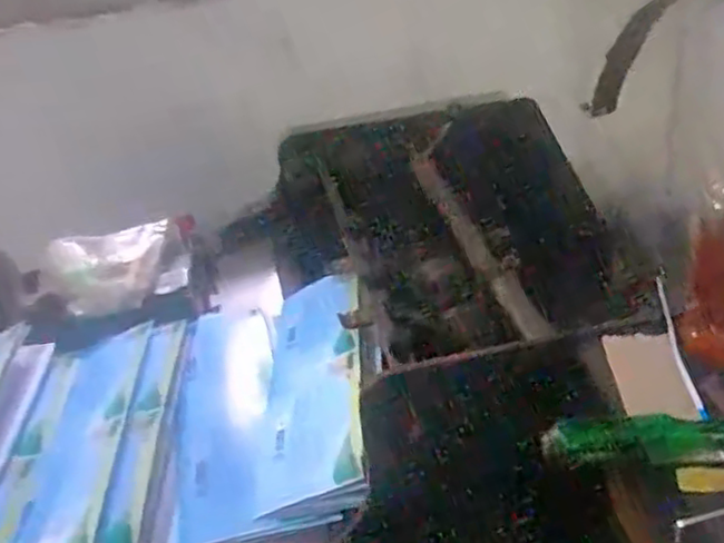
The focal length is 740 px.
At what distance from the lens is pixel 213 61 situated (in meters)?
0.912

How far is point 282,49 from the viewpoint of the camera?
2.884ft

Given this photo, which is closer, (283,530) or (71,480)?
(283,530)

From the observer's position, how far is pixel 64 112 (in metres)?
1.009

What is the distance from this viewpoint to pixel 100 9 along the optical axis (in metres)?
0.817

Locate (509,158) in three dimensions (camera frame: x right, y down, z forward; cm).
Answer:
(17.7, -13.6, 88.9)

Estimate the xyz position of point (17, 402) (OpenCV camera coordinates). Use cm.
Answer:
(-35.1, 13.3, 75.5)

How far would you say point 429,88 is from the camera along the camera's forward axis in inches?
41.91

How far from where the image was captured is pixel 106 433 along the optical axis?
692 millimetres

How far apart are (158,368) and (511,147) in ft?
1.562

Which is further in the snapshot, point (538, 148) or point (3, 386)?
point (538, 148)

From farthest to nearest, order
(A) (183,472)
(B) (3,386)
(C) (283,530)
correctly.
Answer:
(B) (3,386)
(A) (183,472)
(C) (283,530)

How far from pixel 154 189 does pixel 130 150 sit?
0.077 metres

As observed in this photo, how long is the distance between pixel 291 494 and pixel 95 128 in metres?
0.653

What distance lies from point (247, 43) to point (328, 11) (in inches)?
4.42

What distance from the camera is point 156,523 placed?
60.9 centimetres

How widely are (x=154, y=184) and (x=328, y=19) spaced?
1.362 ft

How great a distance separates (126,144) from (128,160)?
0.033 metres

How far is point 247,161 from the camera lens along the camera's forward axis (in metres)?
1.073

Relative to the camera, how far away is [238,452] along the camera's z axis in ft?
2.232

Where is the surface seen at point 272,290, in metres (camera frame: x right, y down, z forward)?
(-0.113, 0.025, 0.935)

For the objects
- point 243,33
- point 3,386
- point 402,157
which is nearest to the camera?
point 3,386

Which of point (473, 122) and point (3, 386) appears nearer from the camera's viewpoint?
point (3, 386)
